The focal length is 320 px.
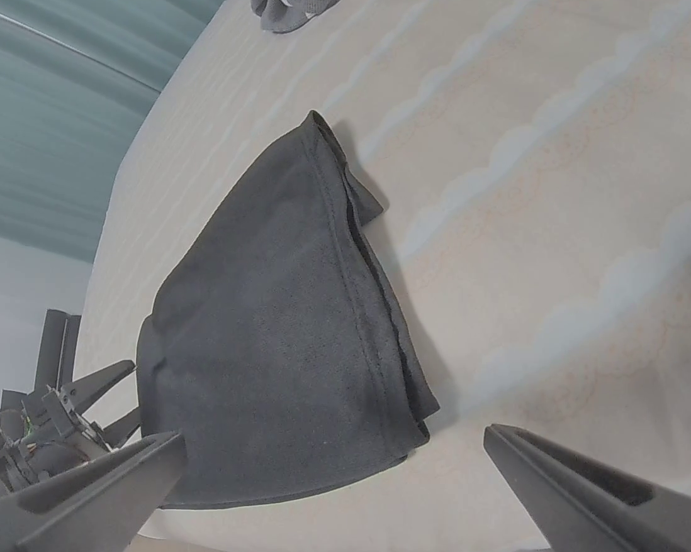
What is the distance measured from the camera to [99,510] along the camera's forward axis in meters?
0.049

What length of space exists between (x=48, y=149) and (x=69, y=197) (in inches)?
15.50

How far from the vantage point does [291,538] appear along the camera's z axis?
0.161 m

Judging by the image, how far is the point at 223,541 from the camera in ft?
0.672

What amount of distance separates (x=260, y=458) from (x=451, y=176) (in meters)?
0.188

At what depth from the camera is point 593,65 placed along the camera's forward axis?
11.3cm

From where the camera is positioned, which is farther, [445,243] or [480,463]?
[445,243]

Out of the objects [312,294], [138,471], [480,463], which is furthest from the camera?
[312,294]

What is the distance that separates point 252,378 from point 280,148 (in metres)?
0.156

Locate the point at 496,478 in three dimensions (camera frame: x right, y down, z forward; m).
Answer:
(0.058, 0.076, 0.106)

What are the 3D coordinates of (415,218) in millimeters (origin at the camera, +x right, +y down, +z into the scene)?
(35, -29, 162)

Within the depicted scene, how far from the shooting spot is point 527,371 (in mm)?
109

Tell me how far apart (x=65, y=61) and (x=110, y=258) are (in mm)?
1251

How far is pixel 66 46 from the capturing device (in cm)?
99.7

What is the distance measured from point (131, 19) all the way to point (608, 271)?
5.957 ft

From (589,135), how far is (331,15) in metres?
0.307

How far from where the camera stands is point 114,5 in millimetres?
957

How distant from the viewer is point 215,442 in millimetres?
202

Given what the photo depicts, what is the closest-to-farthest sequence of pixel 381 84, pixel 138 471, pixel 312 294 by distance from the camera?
pixel 138 471 → pixel 312 294 → pixel 381 84

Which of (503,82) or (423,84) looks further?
(423,84)

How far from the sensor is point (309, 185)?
200 millimetres

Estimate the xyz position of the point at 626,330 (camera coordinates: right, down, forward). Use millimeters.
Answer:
(95, 18, 90)

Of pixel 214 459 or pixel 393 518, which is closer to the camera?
pixel 393 518
